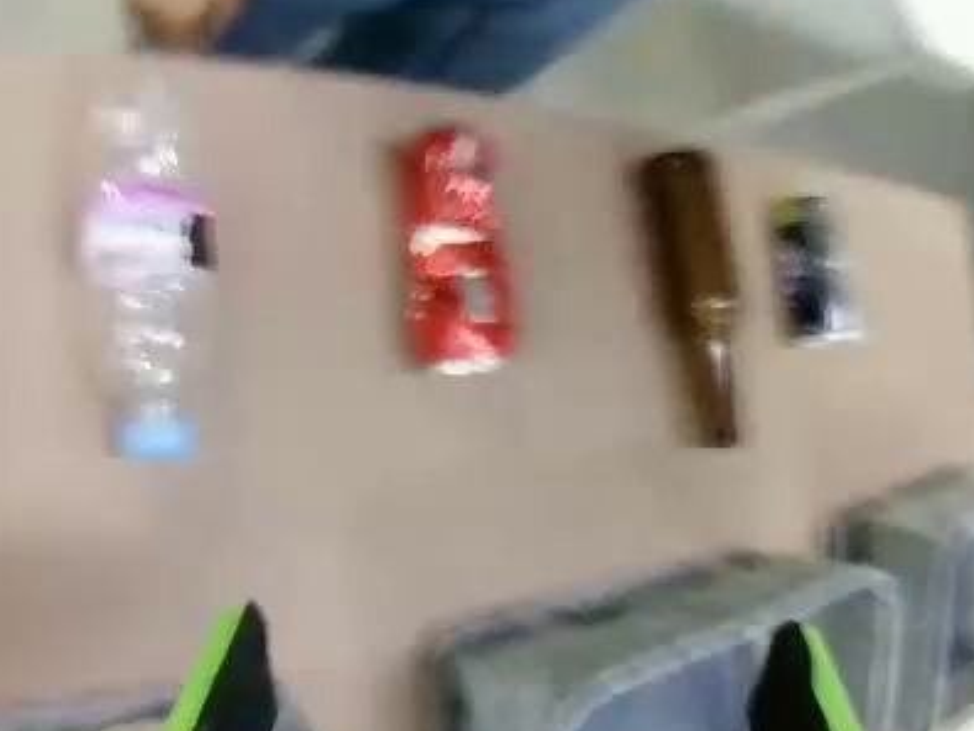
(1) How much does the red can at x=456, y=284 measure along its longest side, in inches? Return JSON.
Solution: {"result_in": 5.1}
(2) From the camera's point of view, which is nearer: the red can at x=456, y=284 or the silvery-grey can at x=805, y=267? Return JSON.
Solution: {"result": "red can"}
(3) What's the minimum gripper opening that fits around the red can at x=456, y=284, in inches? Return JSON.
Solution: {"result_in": 1.9}
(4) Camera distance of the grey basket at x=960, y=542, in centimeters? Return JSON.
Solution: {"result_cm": 56.2}
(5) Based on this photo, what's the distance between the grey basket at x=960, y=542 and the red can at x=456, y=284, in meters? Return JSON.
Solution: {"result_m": 0.408}
